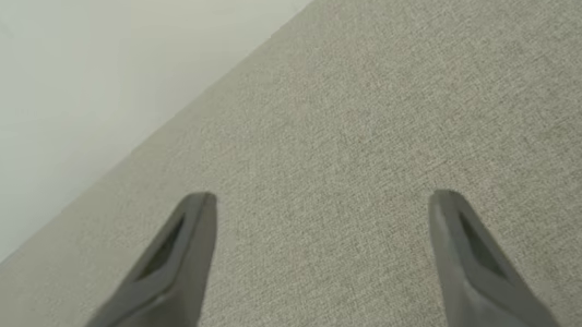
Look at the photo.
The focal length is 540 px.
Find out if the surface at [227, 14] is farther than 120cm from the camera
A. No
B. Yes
A
